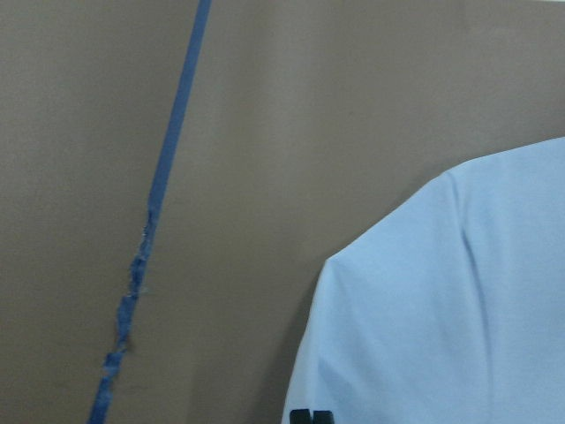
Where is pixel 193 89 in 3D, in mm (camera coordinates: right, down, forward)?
(-64, -90, 297)

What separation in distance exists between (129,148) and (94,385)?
150mm

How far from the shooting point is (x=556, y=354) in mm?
228

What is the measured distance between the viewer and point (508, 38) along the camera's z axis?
0.306 m

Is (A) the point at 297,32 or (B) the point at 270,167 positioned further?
(A) the point at 297,32

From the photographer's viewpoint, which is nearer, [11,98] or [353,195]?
[353,195]

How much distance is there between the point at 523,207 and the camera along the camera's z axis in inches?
10.21

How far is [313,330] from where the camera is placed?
9.04 inches

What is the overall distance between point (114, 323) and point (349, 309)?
0.138 m

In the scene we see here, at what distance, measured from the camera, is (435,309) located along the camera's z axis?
9.37 inches

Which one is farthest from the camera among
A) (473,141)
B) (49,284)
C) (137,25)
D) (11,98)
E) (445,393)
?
(137,25)

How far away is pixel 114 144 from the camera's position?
283mm

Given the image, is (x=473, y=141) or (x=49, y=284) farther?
(x=473, y=141)

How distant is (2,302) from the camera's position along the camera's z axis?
24.7cm

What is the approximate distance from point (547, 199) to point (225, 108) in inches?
8.71

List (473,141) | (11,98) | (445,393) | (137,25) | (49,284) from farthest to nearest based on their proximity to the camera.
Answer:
(137,25) → (11,98) → (473,141) → (49,284) → (445,393)

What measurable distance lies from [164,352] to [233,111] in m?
0.164

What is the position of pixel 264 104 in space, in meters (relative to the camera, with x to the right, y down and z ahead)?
(-0.013, -0.078, 0.291)

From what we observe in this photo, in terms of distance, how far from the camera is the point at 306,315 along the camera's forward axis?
23.9cm

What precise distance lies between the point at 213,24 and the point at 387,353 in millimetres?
267

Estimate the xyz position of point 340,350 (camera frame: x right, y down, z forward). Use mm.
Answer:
(32, 77, 232)

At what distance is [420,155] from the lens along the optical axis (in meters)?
0.274

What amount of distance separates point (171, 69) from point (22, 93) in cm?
11.1
